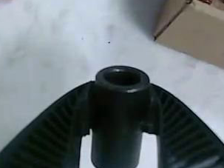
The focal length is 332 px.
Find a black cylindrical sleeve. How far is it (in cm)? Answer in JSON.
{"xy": [118, 134], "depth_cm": 12.3}
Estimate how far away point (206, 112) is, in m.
0.181
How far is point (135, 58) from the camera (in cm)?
18.3
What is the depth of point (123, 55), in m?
0.182
